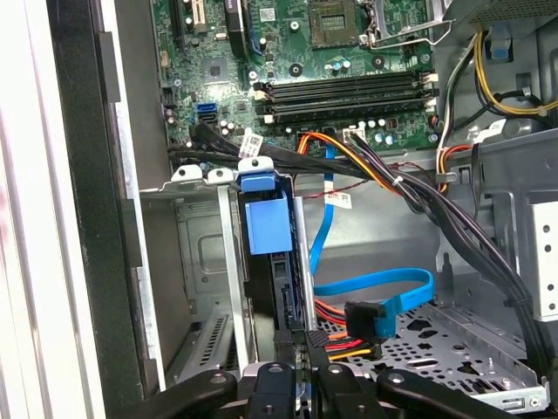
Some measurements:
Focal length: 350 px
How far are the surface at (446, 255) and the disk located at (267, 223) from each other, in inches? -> 7.1
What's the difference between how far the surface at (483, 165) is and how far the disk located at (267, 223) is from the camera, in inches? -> 3.4
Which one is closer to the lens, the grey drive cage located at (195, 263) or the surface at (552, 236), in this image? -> surface at (552, 236)
